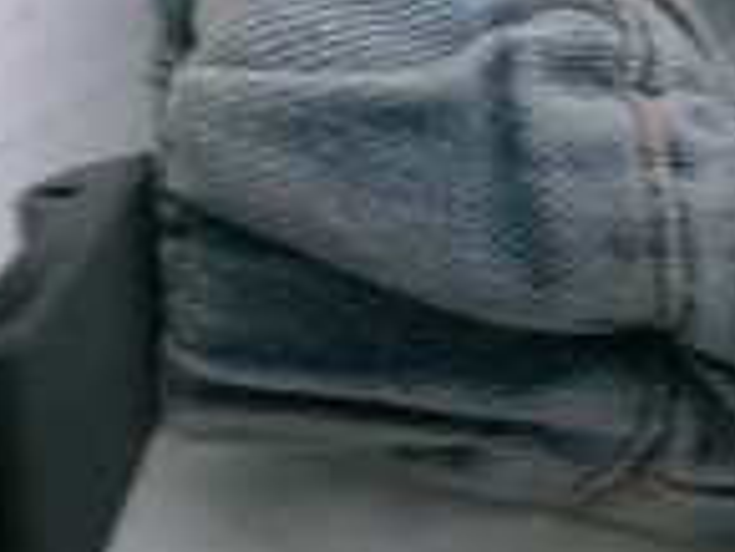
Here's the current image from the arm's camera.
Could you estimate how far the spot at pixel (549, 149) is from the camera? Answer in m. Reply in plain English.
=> Relative to the camera, the spot at pixel (549, 149) sits at a depth of 0.091 metres.
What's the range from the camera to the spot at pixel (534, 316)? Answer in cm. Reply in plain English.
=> From the viewpoint of this photo, the spot at pixel (534, 316) is 9.3 centimetres away.
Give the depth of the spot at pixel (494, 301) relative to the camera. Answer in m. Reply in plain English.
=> The spot at pixel (494, 301) sits 0.092 metres from the camera.
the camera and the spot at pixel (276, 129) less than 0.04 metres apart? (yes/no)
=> no
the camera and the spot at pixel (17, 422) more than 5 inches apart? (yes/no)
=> no
